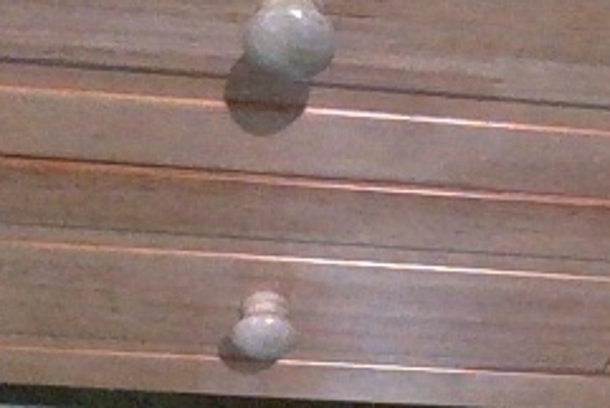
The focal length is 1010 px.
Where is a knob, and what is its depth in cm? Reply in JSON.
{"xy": [287, 31], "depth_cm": 25.7}
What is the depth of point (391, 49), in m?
0.285
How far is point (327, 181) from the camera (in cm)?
33.3
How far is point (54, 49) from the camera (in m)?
0.283
